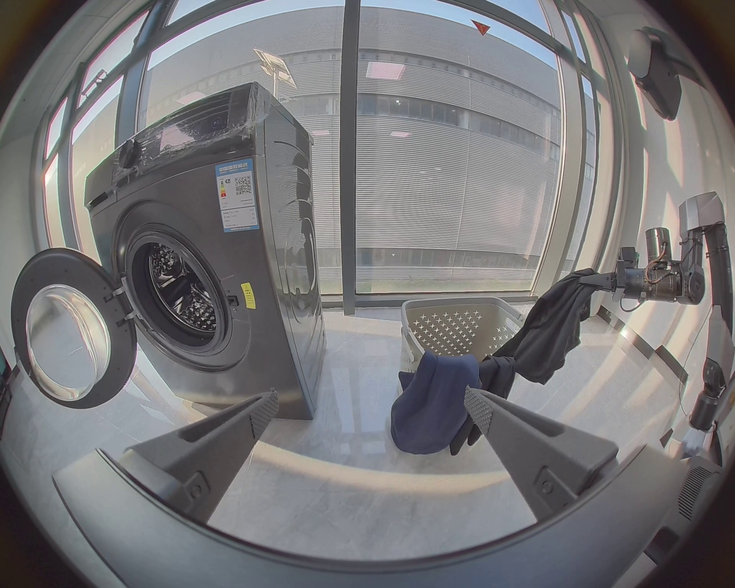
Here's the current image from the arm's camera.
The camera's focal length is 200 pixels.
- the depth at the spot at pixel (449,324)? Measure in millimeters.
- Roughly 637 mm.
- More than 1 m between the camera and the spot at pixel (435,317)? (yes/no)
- No.
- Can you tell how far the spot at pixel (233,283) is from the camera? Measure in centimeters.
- Roughly 32.9 cm.
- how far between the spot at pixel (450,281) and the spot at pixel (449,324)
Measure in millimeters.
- Roughly 704 mm.
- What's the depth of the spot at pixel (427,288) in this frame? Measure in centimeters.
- Roughly 126.9 cm.
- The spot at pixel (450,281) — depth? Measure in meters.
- Roughly 1.260 m.
